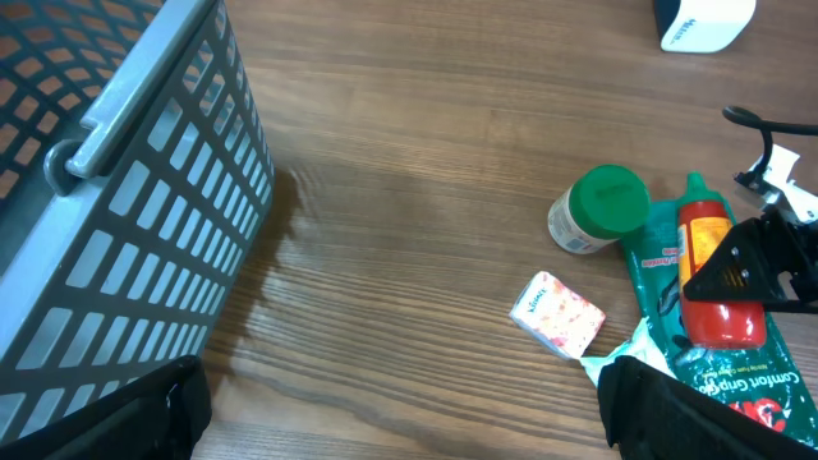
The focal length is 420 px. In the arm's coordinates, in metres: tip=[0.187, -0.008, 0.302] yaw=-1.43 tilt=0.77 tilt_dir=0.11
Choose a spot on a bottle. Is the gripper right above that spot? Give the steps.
Bottle: pixel (601, 210)
Going straight down, the gripper lands at: (395, 369)
Error right in the picture ~ 0.180 m
Error up in the picture ~ 0.136 m
Picture right, in the arm's axes = (cos(yaw), sin(yaw)) = (cos(-1.43), sin(-1.43)) = (0.140, -0.990)
Picture up, in the arm's axes = (-sin(yaw), cos(yaw)) = (0.990, 0.140)
Move = error right * picture right + error up * picture up = 0.180 * (0.140, -0.990) + 0.136 * (0.990, 0.140) = (0.160, -0.159) m
Goal = tip + move = (0.187, -0.008) + (0.160, -0.159) = (0.347, -0.167) m
Distance to move = sqrt(0.160**2 + (-0.159)**2) = 0.226 m
Lined up (within 0.02 m)? 0.226 >= 0.02, so no
